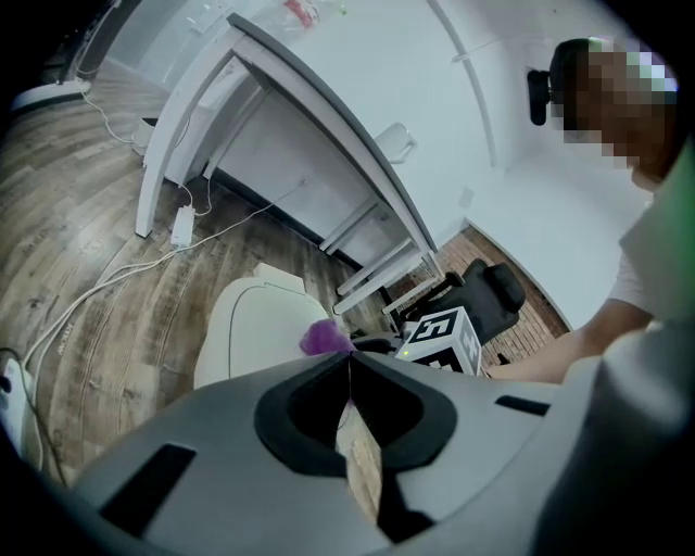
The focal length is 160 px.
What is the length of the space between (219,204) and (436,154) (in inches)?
67.62

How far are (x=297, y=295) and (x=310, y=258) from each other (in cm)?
103.1

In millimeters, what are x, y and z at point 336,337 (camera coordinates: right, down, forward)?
(-17, 94, 230)

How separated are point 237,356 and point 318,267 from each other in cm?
117.9

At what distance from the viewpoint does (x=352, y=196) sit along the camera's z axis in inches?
51.79

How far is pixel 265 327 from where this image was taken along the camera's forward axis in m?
0.21

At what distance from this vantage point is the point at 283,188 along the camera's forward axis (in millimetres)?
1117

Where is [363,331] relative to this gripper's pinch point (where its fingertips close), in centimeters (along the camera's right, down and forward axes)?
(9.2, 33.1, 92.0)

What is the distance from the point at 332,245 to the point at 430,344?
1.50 m

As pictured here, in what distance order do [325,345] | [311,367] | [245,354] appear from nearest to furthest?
[311,367] → [245,354] → [325,345]

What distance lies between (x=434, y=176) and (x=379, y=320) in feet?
4.91

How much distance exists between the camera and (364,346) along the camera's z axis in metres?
0.25

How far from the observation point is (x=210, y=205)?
749 millimetres

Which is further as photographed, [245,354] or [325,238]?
[325,238]

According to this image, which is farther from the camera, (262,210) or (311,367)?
(262,210)

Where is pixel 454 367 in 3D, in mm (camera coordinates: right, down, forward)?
(96, 86, 122)

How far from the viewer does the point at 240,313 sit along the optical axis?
190 millimetres

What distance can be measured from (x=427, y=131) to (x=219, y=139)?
149.7 cm

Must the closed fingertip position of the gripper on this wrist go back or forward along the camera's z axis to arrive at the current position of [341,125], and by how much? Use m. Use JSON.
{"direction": "forward", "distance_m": 0.257}

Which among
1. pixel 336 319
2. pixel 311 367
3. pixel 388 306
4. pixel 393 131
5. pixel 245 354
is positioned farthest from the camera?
pixel 388 306

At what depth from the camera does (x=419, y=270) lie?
1938 millimetres

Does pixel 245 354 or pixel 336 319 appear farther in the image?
pixel 336 319

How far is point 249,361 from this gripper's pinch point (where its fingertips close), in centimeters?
14.0

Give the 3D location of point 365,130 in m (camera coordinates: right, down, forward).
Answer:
(0.049, -0.392, 0.372)

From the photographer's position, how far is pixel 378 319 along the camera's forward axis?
157.5cm

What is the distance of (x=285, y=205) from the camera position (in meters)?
1.22

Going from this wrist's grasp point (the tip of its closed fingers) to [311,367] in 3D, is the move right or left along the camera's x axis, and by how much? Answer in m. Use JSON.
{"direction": "left", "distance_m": 0.027}
